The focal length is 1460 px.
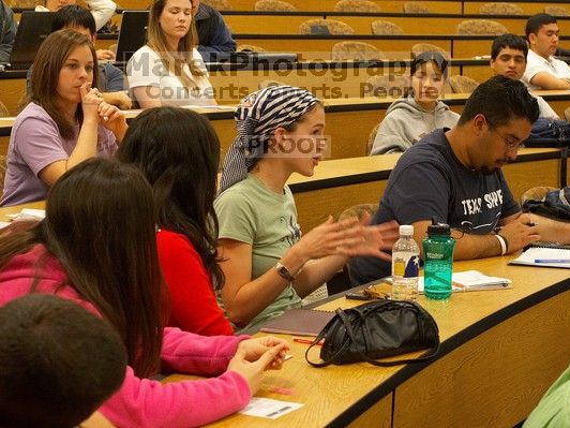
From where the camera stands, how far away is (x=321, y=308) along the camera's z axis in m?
3.64

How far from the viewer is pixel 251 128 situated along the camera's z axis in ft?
13.6

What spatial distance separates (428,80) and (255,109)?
322cm

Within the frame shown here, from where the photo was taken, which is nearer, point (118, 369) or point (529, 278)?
point (118, 369)

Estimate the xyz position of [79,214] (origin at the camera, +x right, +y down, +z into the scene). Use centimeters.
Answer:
(-35, 0, 251)

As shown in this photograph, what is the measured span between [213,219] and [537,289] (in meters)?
0.99

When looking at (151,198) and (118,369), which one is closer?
(118,369)

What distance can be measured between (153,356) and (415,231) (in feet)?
5.85

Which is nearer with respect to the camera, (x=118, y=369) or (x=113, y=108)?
(x=118, y=369)

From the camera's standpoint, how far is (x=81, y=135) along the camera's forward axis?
543 centimetres

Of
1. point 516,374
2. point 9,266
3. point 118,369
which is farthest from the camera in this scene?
point 516,374

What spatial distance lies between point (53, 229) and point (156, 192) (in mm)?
778

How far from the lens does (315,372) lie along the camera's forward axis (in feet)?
9.63

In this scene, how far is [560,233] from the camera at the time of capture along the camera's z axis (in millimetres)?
4809

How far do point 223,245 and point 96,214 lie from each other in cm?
138

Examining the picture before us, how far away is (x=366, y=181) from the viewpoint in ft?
19.8

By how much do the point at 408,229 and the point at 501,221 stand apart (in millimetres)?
1367

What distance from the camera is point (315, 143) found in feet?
13.7

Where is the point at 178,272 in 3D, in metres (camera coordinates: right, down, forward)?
(-0.23, 0.13, 3.20)

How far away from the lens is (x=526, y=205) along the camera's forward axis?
17.2 feet

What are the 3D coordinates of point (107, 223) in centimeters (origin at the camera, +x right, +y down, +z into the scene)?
(-30, 2, 249)

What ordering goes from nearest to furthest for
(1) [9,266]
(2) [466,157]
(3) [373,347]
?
1. (1) [9,266]
2. (3) [373,347]
3. (2) [466,157]

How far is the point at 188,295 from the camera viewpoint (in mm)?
3203
